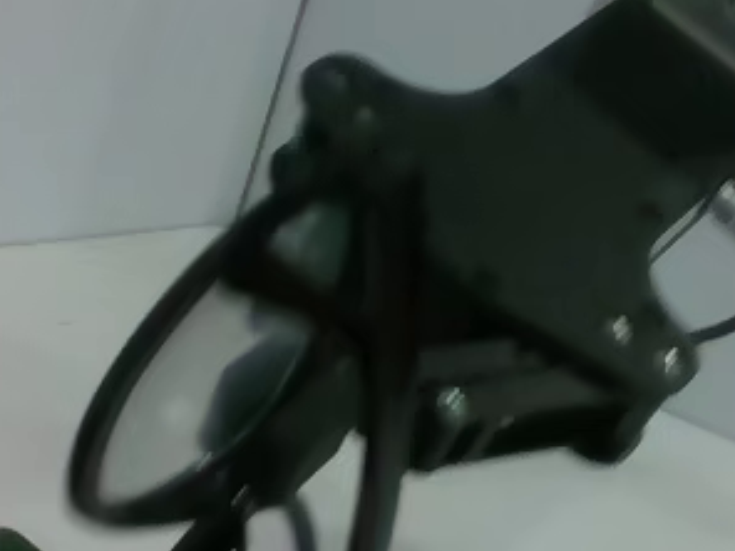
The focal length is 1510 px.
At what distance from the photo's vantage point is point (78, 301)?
2.313 feet

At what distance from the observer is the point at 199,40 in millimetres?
839

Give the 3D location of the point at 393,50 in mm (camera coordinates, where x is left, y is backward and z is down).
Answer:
(-16, -912, -134)

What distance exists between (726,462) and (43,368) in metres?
0.387

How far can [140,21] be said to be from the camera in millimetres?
775

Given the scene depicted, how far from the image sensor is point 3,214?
73.0 centimetres

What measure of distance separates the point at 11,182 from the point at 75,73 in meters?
0.063

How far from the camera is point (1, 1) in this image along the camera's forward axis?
0.667 m

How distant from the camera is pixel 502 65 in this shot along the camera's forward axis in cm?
88.7

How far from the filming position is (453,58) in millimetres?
898

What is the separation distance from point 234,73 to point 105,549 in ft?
1.529

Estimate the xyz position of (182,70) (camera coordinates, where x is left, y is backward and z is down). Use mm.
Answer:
(101, -833, -112)

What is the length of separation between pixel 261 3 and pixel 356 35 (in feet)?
0.210

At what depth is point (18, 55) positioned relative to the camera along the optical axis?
693 mm

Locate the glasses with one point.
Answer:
(229,500)
